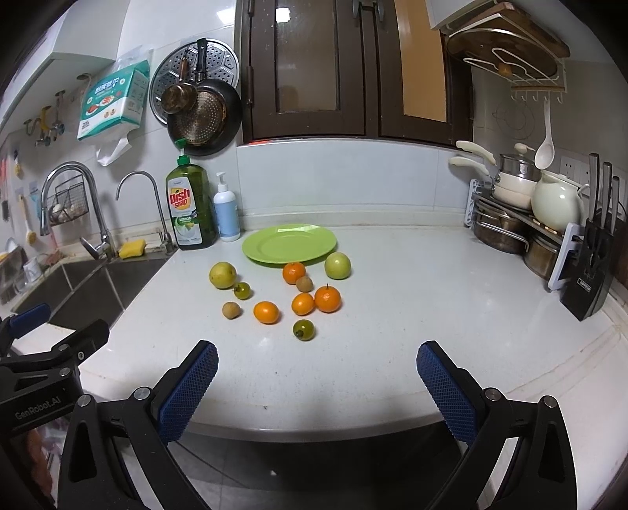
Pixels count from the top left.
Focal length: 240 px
Suppose a detector swapped the horizontal pixel positions of the yellow-green pear and the green apple, with x growing rightward. Would the x-value it gives the green apple be too large or too small?
=> Too small.
Does a push to the right in the image carry the green apple toward or away from the yellow-green pear?
=> Away from.
